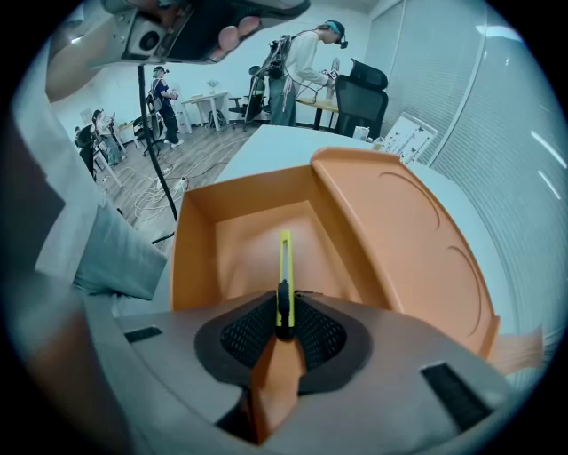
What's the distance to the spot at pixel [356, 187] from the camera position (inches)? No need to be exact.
4 inches from the camera.
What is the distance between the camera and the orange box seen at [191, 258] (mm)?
I'd estimate 94 millimeters.
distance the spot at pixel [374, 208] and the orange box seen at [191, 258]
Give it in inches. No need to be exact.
I'd say 6 inches.
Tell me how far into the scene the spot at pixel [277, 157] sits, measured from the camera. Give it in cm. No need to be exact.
Close to 27 centimeters.
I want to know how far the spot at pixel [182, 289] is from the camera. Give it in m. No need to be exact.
Roughly 0.07 meters from the viewpoint.
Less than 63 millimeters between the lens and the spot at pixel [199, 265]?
nope
